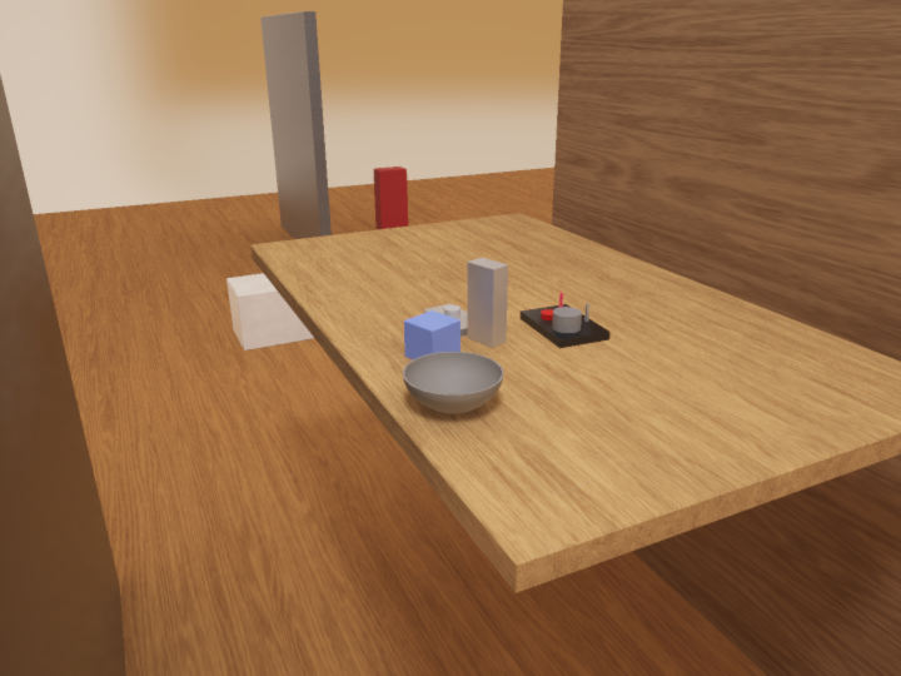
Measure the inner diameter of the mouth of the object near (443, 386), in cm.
10 cm
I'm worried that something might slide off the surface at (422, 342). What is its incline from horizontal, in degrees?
90 degrees
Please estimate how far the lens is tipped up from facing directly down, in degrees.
67 degrees
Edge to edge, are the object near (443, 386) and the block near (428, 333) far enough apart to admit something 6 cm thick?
no
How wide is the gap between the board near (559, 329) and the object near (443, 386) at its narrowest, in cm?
15 cm
